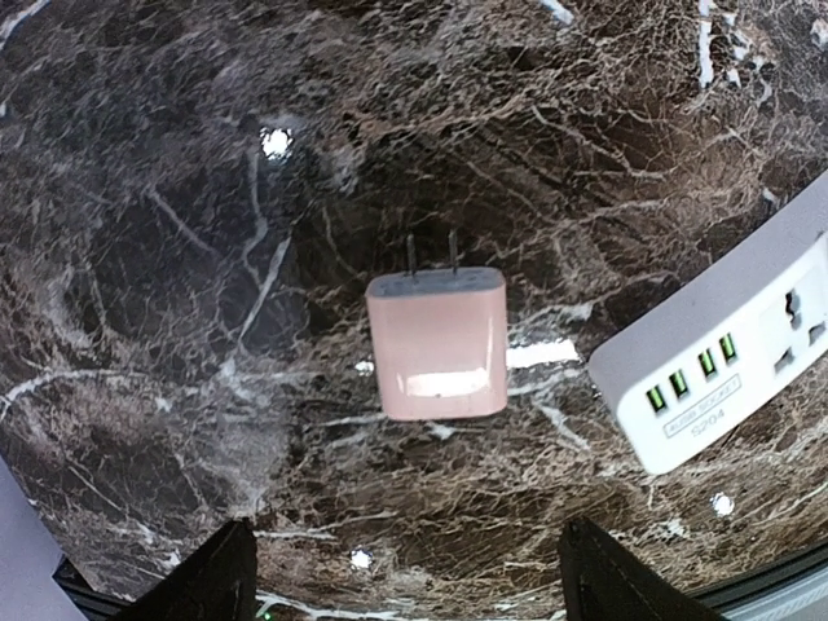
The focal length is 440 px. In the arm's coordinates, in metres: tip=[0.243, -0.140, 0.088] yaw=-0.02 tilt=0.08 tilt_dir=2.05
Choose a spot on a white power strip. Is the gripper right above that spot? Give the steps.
White power strip: at (708, 356)
Going straight down, the gripper lands at: (417, 426)
Offset right in the picture ≈ 0.097 m
Offset up in the picture ≈ 0.025 m
Picture right, in the arm's axes = (cos(yaw), sin(yaw)) = (cos(-0.02), sin(-0.02)) = (1.000, -0.020)
Picture up, in the arm's axes = (-sin(yaw), cos(yaw)) = (0.020, 1.000)
Move = offset right * picture right + offset up * picture up = 0.097 * (1.000, -0.020) + 0.025 * (0.020, 1.000) = (0.098, 0.023) m
Goal = tip + move = (0.243, -0.140) + (0.098, 0.023) = (0.341, -0.117) m
Length of the move = sqrt(0.098^2 + 0.023^2) = 0.101 m
Lined up (within 0.02 m)? 0.101 >= 0.02, so no
